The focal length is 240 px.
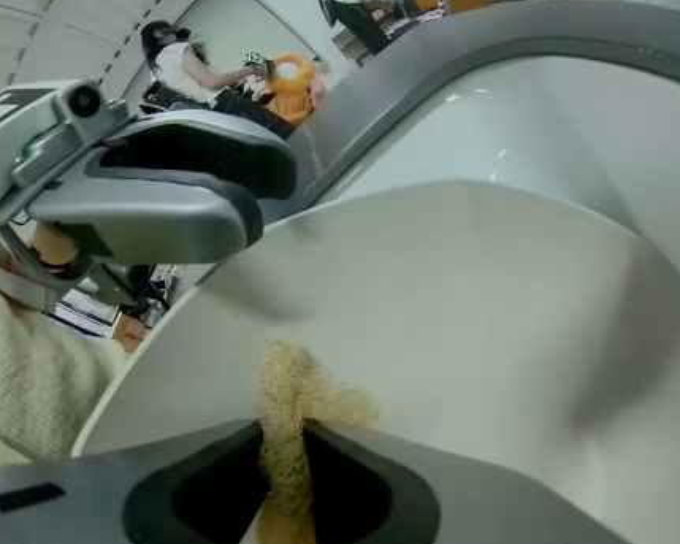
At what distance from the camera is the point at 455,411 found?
127 mm

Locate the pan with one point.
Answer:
[528, 305]

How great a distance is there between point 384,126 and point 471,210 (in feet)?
0.253

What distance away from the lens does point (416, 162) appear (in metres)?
0.159

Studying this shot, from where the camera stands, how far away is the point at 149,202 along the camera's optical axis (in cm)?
5.5

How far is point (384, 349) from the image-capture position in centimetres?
13.9

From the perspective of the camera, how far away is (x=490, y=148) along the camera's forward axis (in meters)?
0.149

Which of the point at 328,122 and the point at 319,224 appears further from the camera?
the point at 328,122

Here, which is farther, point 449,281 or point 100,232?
point 449,281

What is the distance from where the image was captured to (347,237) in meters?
0.131

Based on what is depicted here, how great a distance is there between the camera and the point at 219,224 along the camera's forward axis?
62 millimetres

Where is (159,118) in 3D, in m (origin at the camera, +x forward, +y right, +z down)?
(0.096, -0.091, -0.088)

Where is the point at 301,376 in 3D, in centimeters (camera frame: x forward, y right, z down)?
(11.4, -1.8, 5.4)

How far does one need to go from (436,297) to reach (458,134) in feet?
0.368

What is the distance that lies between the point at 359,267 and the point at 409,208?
0.043 meters

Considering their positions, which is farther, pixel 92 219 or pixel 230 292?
pixel 230 292

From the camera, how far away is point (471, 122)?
15.0 cm

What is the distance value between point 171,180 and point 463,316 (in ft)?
0.530
